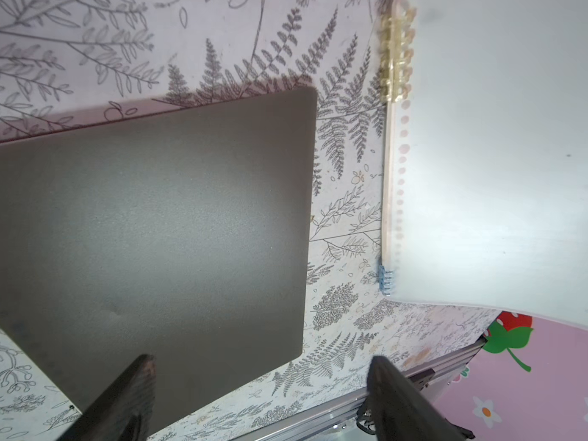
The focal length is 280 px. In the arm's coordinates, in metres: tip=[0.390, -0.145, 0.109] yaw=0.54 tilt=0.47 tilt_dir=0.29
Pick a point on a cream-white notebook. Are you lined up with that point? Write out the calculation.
Cream-white notebook: at (523, 162)
Going straight down, the gripper lands at: (201, 220)
Offset right in the picture ~ 0.190 m
Offset up in the picture ~ 0.018 m
Picture right, in the arm's axes = (cos(yaw), sin(yaw)) = (cos(0.54), sin(0.54)) = (0.858, 0.514)
Picture up, in the arm's axes = (-sin(yaw), cos(yaw)) = (-0.514, 0.858)
Move = offset right * picture right + offset up * picture up = 0.190 * (0.858, 0.514) + 0.018 * (-0.514, 0.858) = (0.154, 0.113) m
Goal = tip + move = (0.390, -0.145) + (0.154, 0.113) = (0.544, -0.032) m
Length of the move = sqrt(0.154**2 + 0.113**2) = 0.191 m
Lined up (within 0.02 m)? 0.191 >= 0.02, so no
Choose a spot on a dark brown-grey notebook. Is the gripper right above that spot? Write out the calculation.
Dark brown-grey notebook: at (135, 223)
Going straight down, the gripper lands at: (201, 220)
Offset right in the picture ~ -0.032 m
Offset up in the picture ~ 0.009 m
Picture right, in the arm's axes = (cos(yaw), sin(yaw)) = (cos(0.54), sin(0.54)) = (0.858, 0.514)
Picture up, in the arm's axes = (-sin(yaw), cos(yaw)) = (-0.514, 0.858)
Move = offset right * picture right + offset up * picture up = -0.032 * (0.858, 0.514) + 0.009 * (-0.514, 0.858) = (-0.032, -0.009) m
Goal = tip + move = (0.390, -0.145) + (-0.032, -0.009) = (0.358, -0.154) m
Length of the move = sqrt((-0.032)**2 + (-0.009)**2) = 0.033 m
Lined up (within 0.02 m)? 0.033 >= 0.02, so no
